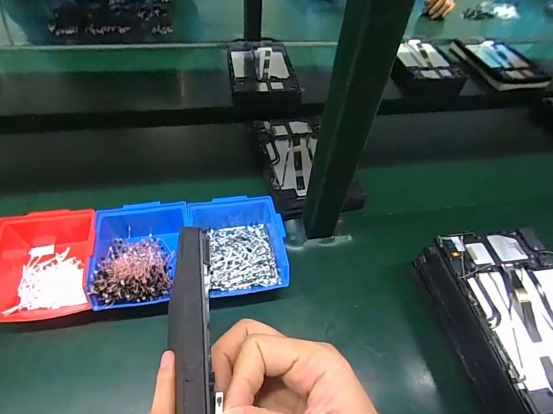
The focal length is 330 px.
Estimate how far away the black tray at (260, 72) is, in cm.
82.8
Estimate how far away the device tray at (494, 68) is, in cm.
93.1
